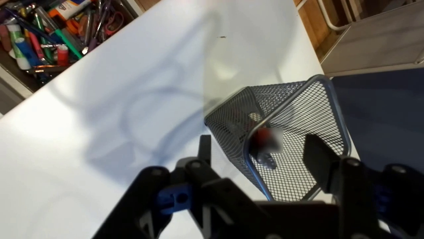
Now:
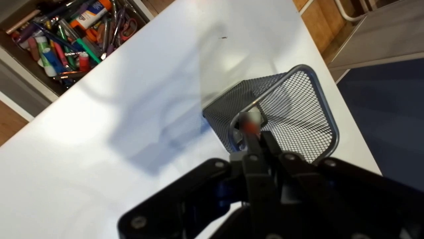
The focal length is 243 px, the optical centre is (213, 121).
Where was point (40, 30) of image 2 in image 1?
[13, 17]
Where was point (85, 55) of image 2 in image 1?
[64, 48]
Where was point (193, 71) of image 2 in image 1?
[188, 72]
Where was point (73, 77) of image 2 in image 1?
[49, 71]
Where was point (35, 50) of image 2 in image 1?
[7, 39]
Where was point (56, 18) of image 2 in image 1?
[32, 6]
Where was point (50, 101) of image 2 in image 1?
[22, 97]
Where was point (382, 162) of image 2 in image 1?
hidden
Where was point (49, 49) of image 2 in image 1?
[23, 39]
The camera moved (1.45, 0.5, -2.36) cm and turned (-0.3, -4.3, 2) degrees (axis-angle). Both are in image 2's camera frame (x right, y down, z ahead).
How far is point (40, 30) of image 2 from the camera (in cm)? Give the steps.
In image 1: (13, 17)
Lens distortion: small
Corrected for the turn = (13, 17) rotated by (0.3, 4.3, -2) degrees = (38, 28)
Parallax in x = 38 − 40 = -2 px, too small to triangulate
Depth ≈ 48.6 cm
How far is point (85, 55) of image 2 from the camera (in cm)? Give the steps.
In image 1: (64, 48)
Lens distortion: small
Corrected for the turn = (64, 48) rotated by (0.3, 4.3, -2) degrees = (86, 54)
Parallax in x = 86 − 85 = 1 px, too small to triangulate
Depth ≈ 52.4 cm
